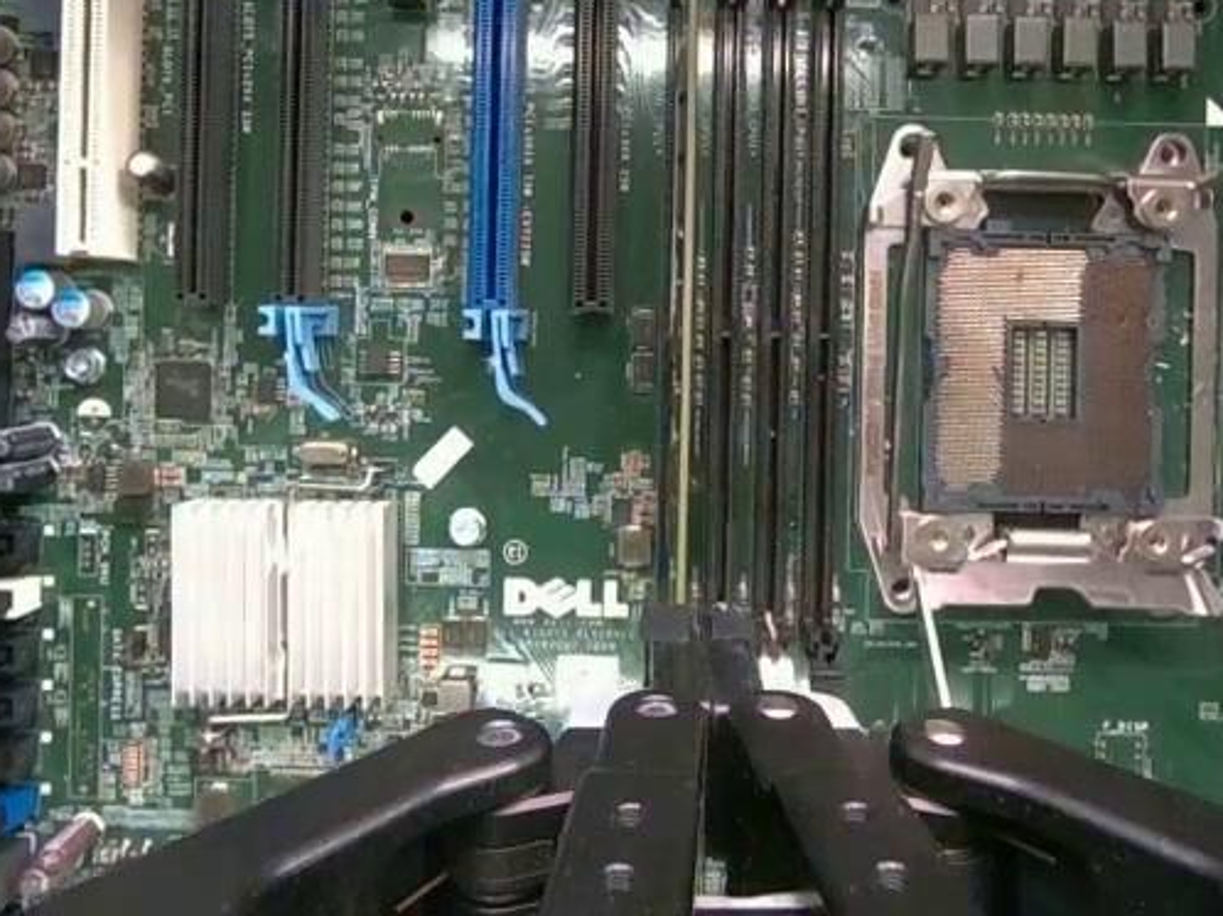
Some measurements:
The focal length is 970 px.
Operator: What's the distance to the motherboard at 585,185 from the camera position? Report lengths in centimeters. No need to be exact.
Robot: Its depth is about 20cm.
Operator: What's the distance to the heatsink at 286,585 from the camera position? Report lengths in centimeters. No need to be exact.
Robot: Its depth is about 20cm.
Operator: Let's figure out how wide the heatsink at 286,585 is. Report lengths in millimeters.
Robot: That'd be about 45mm.
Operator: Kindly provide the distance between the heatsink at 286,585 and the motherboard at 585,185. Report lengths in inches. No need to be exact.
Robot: About 4in, straight-line.
